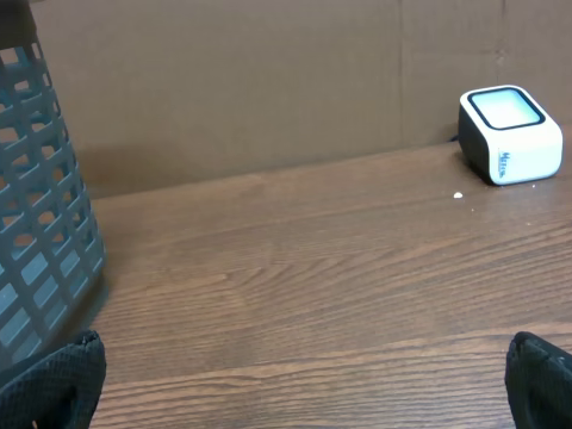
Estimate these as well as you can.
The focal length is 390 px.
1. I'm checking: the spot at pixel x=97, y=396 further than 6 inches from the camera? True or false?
False.
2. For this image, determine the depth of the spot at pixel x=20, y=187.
I'd say 11.1 inches.
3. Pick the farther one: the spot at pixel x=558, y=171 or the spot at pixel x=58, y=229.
The spot at pixel x=558, y=171, by depth.
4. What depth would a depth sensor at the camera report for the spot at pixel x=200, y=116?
Maybe 23.5 inches.
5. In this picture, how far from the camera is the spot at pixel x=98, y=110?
The spot at pixel x=98, y=110 sits about 23.4 inches away.
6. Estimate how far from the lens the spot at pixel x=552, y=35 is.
21.0 inches or so.
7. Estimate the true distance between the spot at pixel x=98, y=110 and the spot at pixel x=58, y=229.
About 13.1 inches.
